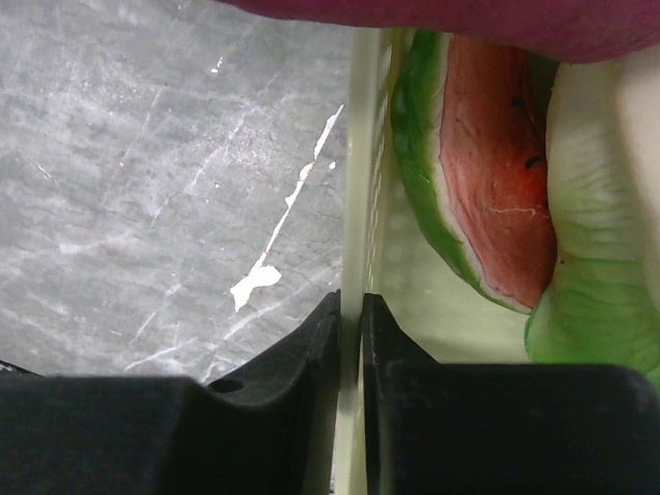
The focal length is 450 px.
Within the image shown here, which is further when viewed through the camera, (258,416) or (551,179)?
(551,179)

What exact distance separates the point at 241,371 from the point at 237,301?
15.0 centimetres

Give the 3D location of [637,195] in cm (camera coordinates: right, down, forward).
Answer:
(7.6, -1.3, 10.3)

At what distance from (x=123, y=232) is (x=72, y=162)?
37 millimetres

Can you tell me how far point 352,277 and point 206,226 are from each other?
0.341ft

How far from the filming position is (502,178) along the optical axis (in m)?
0.144

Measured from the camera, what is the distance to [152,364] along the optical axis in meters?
0.257

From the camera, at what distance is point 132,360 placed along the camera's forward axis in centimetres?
25.7

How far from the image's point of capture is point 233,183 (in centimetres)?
20.0

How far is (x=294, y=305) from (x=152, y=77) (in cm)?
11.8

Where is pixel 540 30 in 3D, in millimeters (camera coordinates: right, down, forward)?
(35, -36, 71)

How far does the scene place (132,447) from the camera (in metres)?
0.032

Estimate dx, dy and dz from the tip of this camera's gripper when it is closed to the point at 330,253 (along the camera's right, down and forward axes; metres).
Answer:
(-0.008, -0.015, 0.061)

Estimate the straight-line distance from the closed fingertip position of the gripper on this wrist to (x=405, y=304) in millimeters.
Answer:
66

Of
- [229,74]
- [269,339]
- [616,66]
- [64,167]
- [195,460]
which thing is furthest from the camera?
[269,339]

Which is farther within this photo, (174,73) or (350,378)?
(174,73)

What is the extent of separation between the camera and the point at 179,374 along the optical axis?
10.16 inches

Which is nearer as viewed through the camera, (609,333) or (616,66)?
(616,66)

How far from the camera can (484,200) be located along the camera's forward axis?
0.145 meters

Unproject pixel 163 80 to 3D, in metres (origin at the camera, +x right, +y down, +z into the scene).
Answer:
(-0.066, -0.066, 0.184)

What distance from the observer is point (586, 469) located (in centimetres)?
2.8

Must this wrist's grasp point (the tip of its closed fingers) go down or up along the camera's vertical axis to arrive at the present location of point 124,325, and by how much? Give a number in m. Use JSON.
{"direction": "down", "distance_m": 0.023}

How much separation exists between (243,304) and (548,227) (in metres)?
0.148

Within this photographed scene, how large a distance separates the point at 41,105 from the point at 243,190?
88 mm

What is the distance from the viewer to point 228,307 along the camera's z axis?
0.762 feet

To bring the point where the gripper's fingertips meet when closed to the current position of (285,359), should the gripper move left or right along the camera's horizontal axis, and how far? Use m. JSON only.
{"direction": "left", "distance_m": 0.017}

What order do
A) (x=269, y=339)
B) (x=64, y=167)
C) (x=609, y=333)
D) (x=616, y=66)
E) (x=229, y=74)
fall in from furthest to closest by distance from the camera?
(x=269, y=339) → (x=64, y=167) → (x=229, y=74) → (x=609, y=333) → (x=616, y=66)
